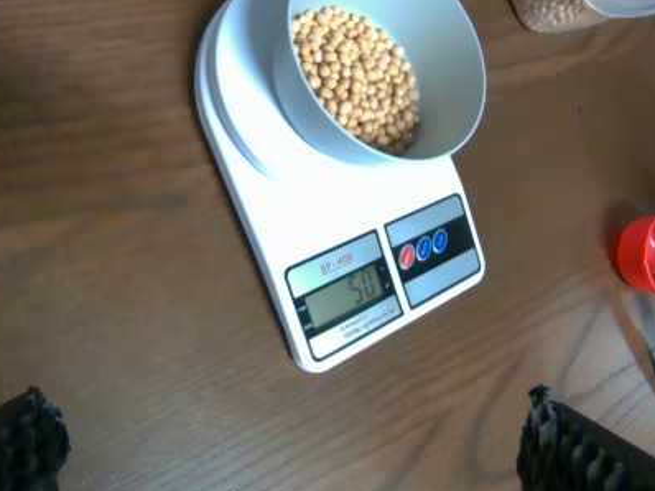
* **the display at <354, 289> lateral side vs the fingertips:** Right
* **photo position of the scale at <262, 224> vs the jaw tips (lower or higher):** Higher
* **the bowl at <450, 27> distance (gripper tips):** 27 centimetres
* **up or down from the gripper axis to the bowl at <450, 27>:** Up
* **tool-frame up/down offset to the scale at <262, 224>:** Down by 5 centimetres
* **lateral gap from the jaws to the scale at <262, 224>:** Left by 2 centimetres
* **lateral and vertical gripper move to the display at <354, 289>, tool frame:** Right by 3 centimetres, down by 9 centimetres
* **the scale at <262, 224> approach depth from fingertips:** 19 centimetres
